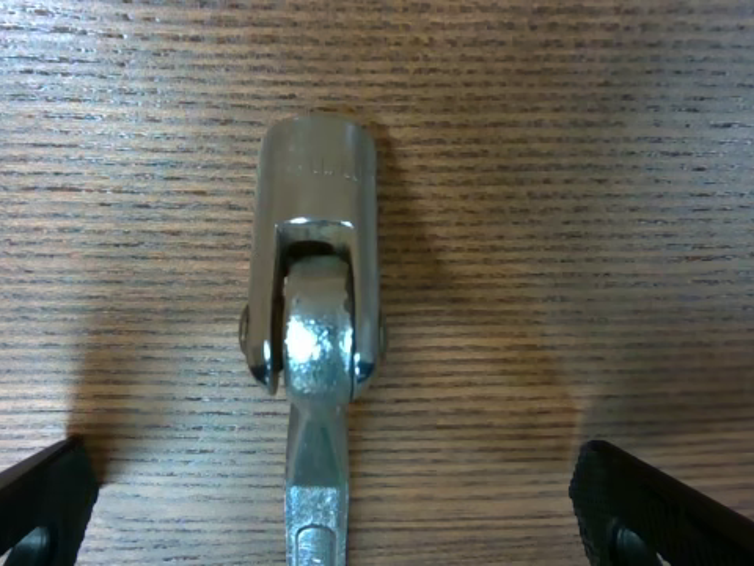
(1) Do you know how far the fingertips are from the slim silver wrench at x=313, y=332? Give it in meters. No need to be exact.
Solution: 0.05
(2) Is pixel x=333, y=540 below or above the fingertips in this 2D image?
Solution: below
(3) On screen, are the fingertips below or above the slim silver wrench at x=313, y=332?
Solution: below
